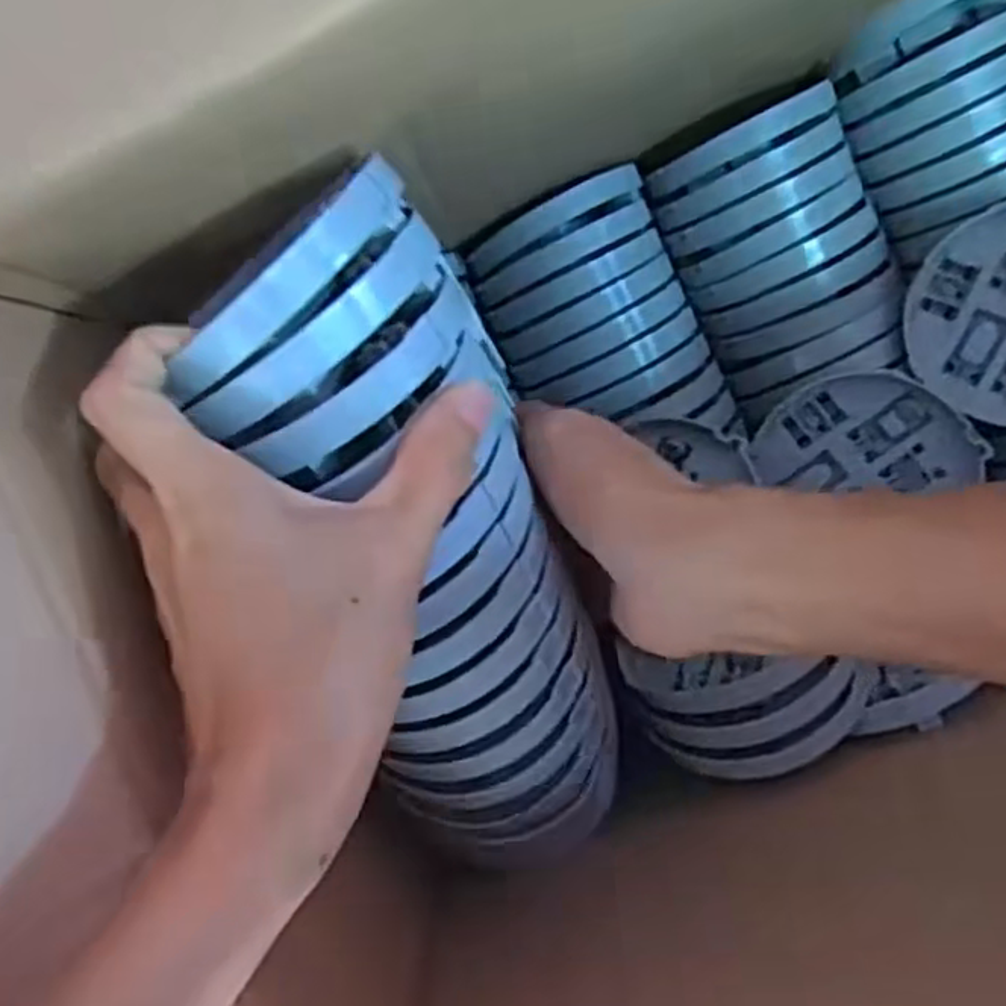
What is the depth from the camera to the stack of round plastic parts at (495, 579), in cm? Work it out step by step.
Opposite edges: (263, 244), (589, 830)
Physical size across the view ≈ 22.7 cm
Apparent size = √((589 - 263)² + (830 - 244)²) = 671 px
Focal length ≈ 950 px
Depth = focal length · physical size / apparent size = 950 · 22.7 / 671 = 32.1 cm
